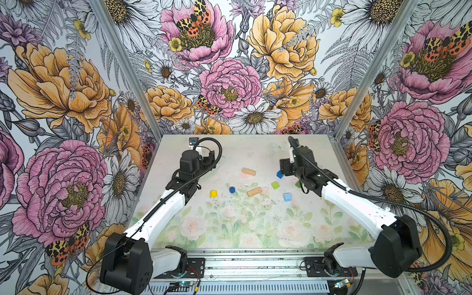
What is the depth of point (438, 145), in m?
0.646
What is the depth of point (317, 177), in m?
0.592
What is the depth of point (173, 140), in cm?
121.3
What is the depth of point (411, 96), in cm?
74.4
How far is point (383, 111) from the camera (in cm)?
89.2
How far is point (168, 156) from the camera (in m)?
1.112
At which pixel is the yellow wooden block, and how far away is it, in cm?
(213, 193), 96.0 cm
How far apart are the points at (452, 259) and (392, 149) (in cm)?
43.0
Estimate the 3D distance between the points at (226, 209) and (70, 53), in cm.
83.1
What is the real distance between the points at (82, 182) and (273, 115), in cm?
95.9
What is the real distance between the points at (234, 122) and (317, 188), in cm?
72.6
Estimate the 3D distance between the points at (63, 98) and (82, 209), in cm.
37.7
